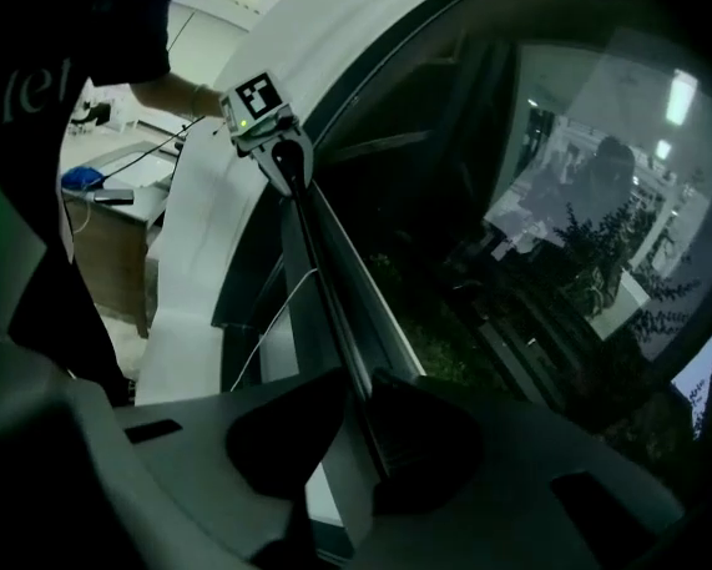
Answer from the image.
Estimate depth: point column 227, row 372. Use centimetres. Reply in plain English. Maybe 58.9cm.
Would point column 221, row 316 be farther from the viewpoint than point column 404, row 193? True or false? True
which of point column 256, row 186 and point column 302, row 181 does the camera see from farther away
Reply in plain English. Point column 256, row 186 lies farther out.
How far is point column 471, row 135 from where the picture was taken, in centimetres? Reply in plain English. That's 40.9cm.
